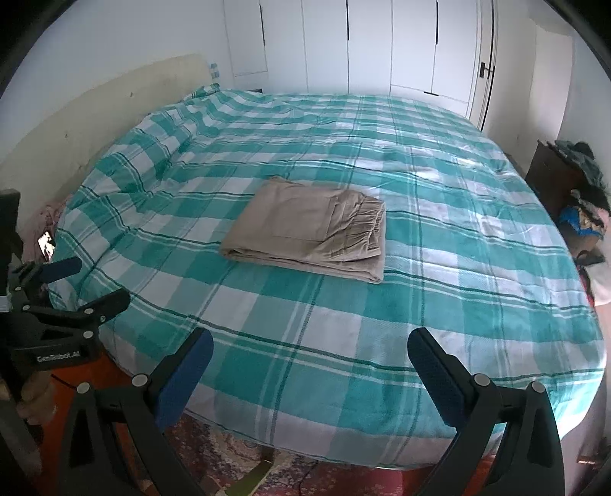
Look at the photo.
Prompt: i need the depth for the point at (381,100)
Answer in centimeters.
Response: 118.6 centimetres

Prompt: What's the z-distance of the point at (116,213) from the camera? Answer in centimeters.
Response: 52.0 centimetres

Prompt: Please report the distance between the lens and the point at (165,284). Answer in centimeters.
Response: 41.2 centimetres

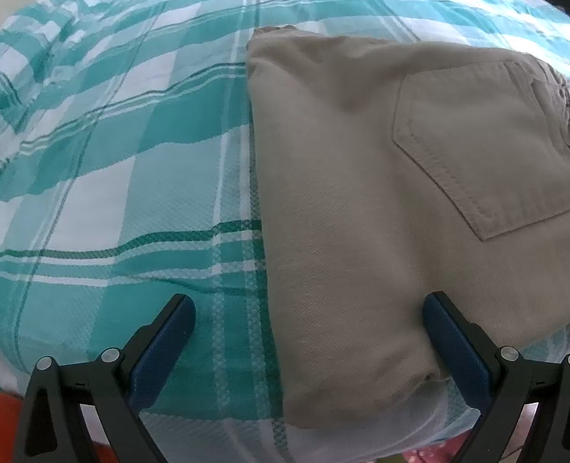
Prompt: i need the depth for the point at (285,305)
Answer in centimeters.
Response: 9.8 centimetres

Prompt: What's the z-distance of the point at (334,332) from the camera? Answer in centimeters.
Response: 9.1 centimetres

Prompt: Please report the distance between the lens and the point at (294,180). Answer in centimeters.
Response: 11.9 centimetres

